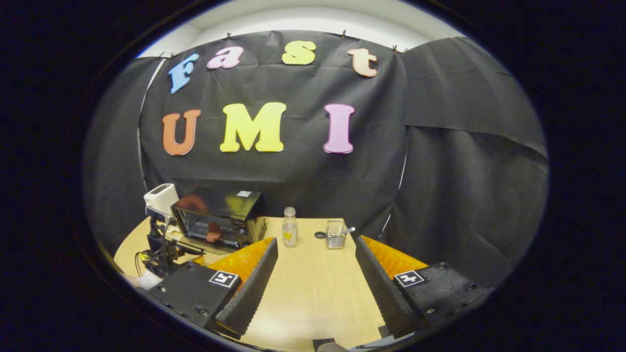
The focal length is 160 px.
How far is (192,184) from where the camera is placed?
0.768 metres

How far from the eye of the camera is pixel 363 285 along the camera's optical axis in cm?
38.1

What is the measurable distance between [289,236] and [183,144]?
866 millimetres

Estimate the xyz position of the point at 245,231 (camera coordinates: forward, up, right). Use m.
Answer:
(0.443, -0.189, -0.218)

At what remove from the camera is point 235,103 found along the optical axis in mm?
695

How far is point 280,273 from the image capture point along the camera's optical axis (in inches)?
16.92

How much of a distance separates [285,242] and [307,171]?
1.421 feet

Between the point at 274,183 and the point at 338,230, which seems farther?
the point at 274,183

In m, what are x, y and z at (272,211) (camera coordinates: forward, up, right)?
(0.882, -0.210, -0.239)

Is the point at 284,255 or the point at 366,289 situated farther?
the point at 284,255

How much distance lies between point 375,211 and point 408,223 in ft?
0.792

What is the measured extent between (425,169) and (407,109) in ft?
1.446

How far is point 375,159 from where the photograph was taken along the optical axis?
0.849 meters

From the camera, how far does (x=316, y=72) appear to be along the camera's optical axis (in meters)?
0.694

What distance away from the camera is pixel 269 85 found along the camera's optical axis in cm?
69.3

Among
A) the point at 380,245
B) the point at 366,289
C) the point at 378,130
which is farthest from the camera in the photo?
the point at 378,130

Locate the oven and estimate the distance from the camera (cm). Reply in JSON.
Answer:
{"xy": [220, 217], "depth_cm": 43.4}

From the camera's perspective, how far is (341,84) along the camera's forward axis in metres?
0.721
